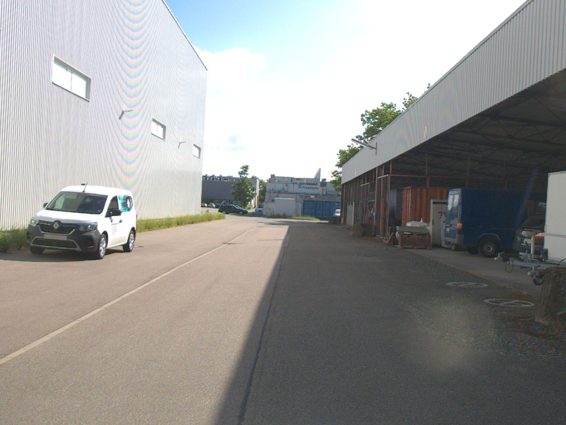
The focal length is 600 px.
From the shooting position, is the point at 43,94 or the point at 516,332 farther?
the point at 43,94

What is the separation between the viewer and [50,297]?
969 centimetres

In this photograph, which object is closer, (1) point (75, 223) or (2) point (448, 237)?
(1) point (75, 223)

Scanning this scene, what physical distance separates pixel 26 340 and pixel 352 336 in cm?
381

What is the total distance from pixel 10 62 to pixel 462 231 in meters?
16.2

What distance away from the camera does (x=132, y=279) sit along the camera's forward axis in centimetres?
1245

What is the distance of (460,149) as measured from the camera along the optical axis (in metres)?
34.5

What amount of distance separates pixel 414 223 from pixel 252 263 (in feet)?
41.8

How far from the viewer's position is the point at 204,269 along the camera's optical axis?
577 inches

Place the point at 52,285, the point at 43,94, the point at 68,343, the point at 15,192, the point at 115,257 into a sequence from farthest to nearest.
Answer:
the point at 43,94, the point at 15,192, the point at 115,257, the point at 52,285, the point at 68,343

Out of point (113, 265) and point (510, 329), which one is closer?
point (510, 329)

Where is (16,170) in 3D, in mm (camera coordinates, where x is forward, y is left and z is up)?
(20789, 9213, 1386)

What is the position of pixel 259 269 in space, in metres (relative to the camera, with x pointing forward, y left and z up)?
(14.84, 0.59, -1.34)

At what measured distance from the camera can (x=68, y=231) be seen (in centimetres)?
1478

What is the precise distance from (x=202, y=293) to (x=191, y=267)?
14.3 ft

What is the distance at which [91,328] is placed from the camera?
7.68 m

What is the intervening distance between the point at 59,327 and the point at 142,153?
101 ft

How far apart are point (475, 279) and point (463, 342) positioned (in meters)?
6.89

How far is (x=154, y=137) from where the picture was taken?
133 ft

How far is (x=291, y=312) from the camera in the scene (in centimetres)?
889

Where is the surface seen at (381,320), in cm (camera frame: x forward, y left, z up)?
(827, -136, -142)

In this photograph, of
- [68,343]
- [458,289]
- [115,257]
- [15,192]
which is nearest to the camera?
[68,343]

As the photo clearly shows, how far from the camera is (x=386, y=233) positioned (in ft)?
101
